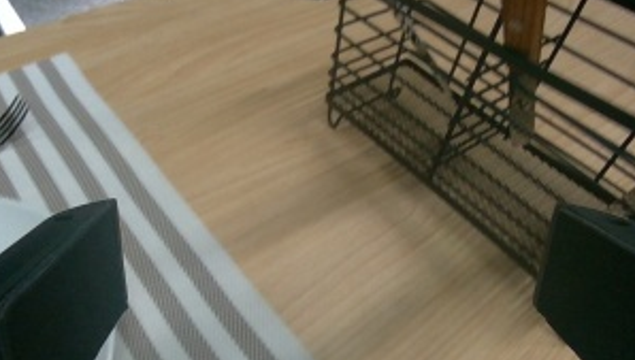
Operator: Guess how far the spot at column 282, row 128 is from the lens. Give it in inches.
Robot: Roughly 13.4 inches.
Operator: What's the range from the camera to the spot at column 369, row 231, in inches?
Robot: Roughly 11.3 inches.
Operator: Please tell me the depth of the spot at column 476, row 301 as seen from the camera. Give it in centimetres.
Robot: Roughly 26.0 centimetres.
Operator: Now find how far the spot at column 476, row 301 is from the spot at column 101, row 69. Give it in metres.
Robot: Roughly 0.327 metres.
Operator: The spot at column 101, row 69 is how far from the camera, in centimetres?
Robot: Roughly 37.1 centimetres.
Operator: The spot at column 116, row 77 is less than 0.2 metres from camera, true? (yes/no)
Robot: No.
